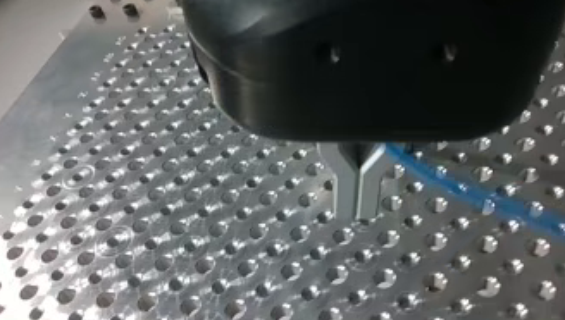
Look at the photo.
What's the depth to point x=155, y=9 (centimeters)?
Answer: I'd estimate 41 centimeters.
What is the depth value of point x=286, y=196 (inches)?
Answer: 10 inches.
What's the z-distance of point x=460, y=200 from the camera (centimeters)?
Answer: It's about 23 centimeters away.
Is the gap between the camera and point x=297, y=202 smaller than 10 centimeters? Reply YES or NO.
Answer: NO.
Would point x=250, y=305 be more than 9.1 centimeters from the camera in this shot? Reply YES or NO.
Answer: YES.
